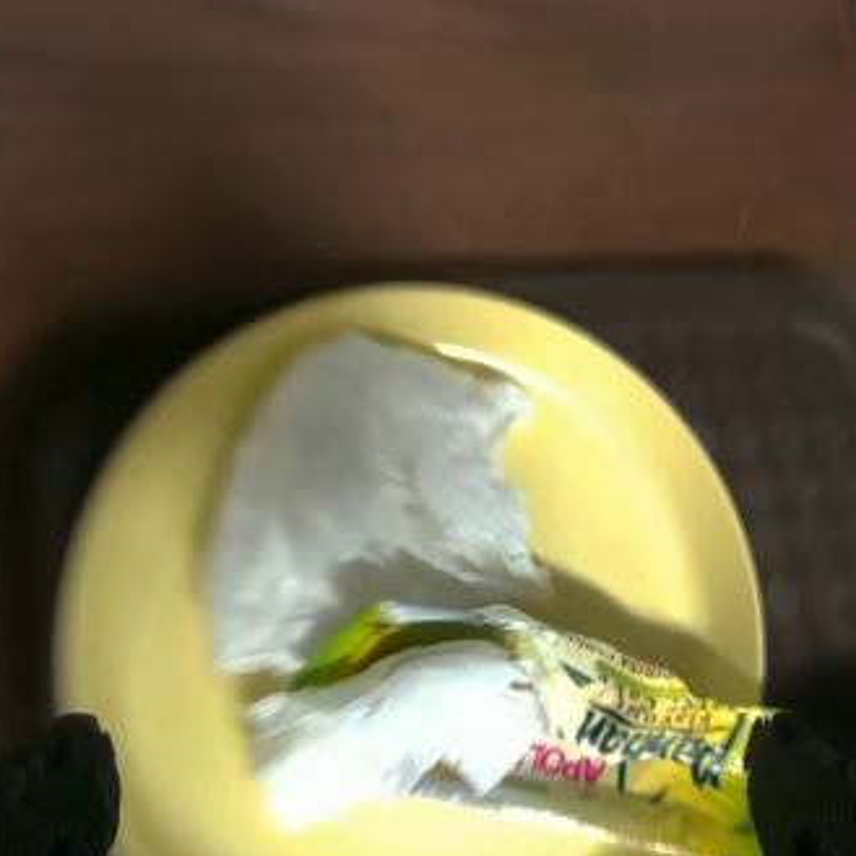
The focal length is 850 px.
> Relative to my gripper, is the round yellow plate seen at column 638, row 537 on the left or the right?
right
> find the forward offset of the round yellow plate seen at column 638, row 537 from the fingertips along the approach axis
roughly 14.8 cm
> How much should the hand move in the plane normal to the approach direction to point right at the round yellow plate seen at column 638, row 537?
right 6.4 cm / down 6.0 cm
